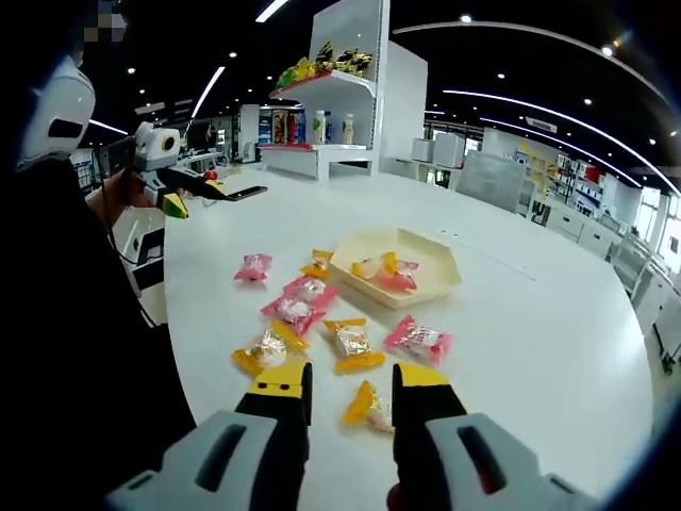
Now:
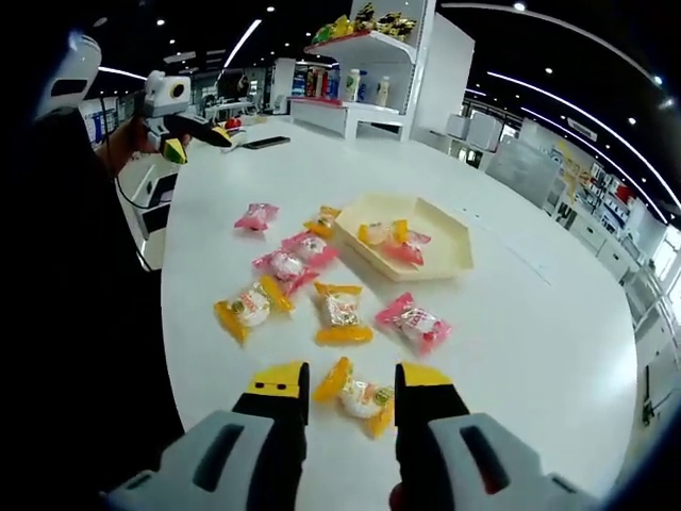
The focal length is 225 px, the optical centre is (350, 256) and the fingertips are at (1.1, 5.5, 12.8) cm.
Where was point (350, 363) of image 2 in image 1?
[372, 385]
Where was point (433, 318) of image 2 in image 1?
[436, 333]
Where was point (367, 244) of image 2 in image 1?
[362, 278]
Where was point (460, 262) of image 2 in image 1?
[449, 280]
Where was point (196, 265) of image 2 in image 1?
[204, 318]
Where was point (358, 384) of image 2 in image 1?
[382, 400]
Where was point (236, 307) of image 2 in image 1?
[255, 352]
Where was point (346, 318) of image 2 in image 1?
[359, 347]
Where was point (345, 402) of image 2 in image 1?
[375, 420]
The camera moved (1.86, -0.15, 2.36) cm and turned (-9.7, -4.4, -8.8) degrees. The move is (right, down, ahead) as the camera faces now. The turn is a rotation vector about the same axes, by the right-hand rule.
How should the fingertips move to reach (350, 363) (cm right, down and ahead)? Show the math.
In image 1: (372, 385)
Lens distortion: large, but it has little effect on this depth
Corrected for the turn = (372, 385) rotated by (9.7, 4.4, 8.8) degrees = (371, 342)
Shift in x = 371 - 350 = 21 px
Pixels from centre = 371 - 350 = 21 px
Depth = (focal length × move right - pixels from centre × move ahead) / shift = (225 × 1.86 - 21 × 2.36) / 21 = (418.5 - 49.56) / 21 = 368.94 / 21 = 17.6 cm
Right of the camera ≈ 0.0 cm
Down from the camera ≈ 9.1 cm
Offset = (right, down, depth) - fingertips = (0.0, 9.1, 17.6) - (1.1, 5.5, 12.8) = (-1.1, 3.6, 4.8) cm
Between the fingers? no
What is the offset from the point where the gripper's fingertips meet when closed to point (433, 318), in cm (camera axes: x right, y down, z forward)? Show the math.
In image 1: (436, 333)
Lens distortion: too large to triangulate
Depth ≈ 20.8 cm
Right of the camera ≈ 8.3 cm
Down from the camera ≈ 6.2 cm
Offset = (right, down, depth) - fingertips = (8.3, 6.2, 20.8) - (1.1, 5.5, 12.8) = (7.2, 0.7, 8.0) cm
Between the fingers? no
